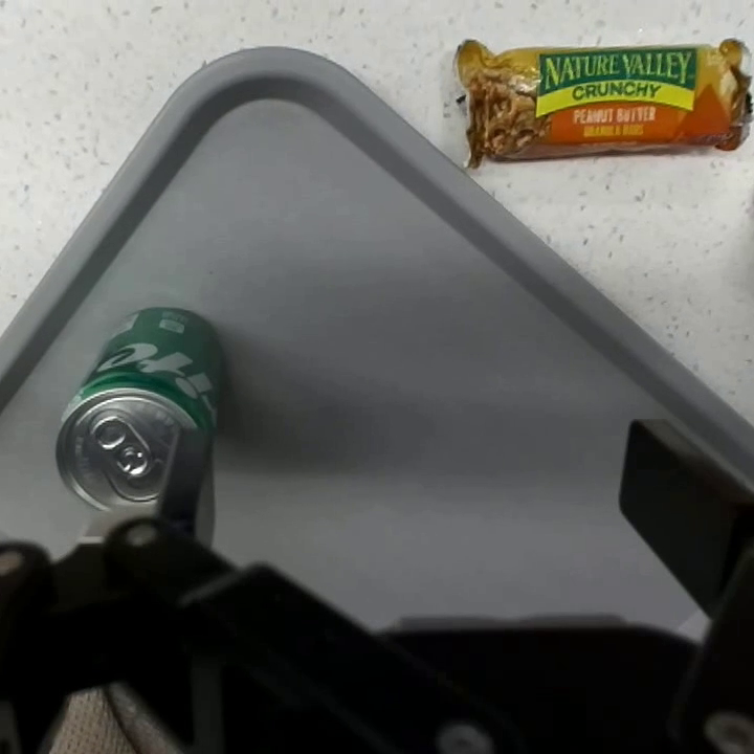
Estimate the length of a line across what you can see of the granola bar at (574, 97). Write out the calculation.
Real size ≈ 11.8 cm
Opposite edges: (468, 104), (748, 86)
Apparent size = √((748 − 468)² + (104 − 86)²) = 281 px
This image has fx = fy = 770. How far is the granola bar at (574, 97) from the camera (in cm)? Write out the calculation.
Depth = focal length × real size / apparent size = 770 × 11.8 / 281 = 32.3 cm
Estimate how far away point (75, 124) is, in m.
0.333
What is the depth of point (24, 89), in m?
0.328
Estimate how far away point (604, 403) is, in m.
0.381
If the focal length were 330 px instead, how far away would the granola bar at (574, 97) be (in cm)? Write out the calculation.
Depth = focal length × real size / apparent size = 330 × 11.8 / 281 = 13.9 cm
